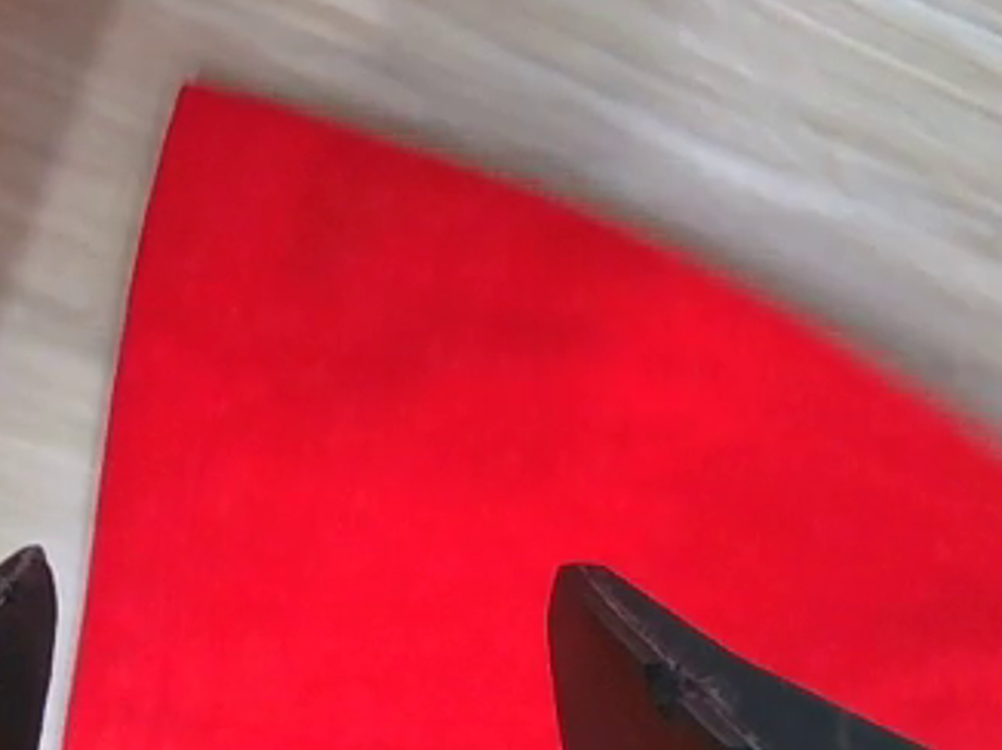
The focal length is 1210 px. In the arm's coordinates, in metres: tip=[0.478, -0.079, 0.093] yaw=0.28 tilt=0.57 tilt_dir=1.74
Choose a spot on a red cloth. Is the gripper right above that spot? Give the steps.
Red cloth: pixel (413, 385)
Spot straight below the gripper: (284, 415)
Error right in the image: about 0.023 m
Error up in the image: about 0.006 m
Image right, in the arm's axes = (cos(yaw), sin(yaw)) = (cos(0.28), sin(0.28)) = (0.961, 0.276)
Image up, in the arm's axes = (-sin(yaw), cos(yaw)) = (-0.276, 0.961)
Move = error right * image right + error up * image up = 0.023 * (0.961, 0.276) + 0.006 * (-0.276, 0.961) = (0.020, 0.012) m
Goal = tip + move = (0.478, -0.079) + (0.020, 0.012) = (0.498, -0.067) m
Length of the move = sqrt(0.020^2 + 0.012^2) = 0.023 m
Lined up (within 0.02 m)? 0.023 >= 0.02, so no
